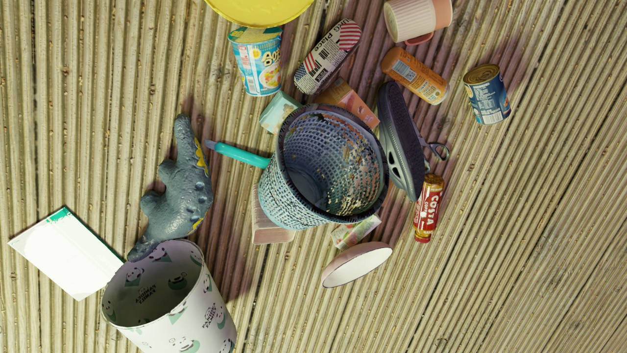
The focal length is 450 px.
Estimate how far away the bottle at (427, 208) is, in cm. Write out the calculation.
Opposite edges: (434, 173), (420, 243)
Actual size ≈ 17.1 cm
Apparent size = √((434 − 420)² + (243 − 173)²) = 71 px
Distance = focal length × actual size ÷ apparent size = 450 × 17.1 ÷ 71 = 108.4 cm
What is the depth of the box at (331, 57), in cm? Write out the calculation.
Opposite edges: (353, 20), (300, 92)
Actual size ≈ 16.9 cm
Apparent size = √((353 − 300)² + (92 − 20)²) = 89 px
Distance = focal length × actual size ÷ apparent size = 450 × 16.9 ÷ 89 = 85.4 cm
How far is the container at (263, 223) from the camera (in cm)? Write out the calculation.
Opposite edges: (257, 183), (257, 244)
Actual size ≈ 13.1 cm
Apparent size = 244 − 183 = 61 px
Distance = focal length × actual size ÷ apparent size = 450 × 13.1 ÷ 61 = 96.6 cm
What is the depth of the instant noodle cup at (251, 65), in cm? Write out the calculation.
Opposite edges: (253, 27), (253, 96)
Actual size ≈ 12.8 cm
Apparent size = 96 − 27 = 69 px
Distance = focal length × actual size ÷ apparent size = 450 × 12.8 ÷ 69 = 83.5 cm
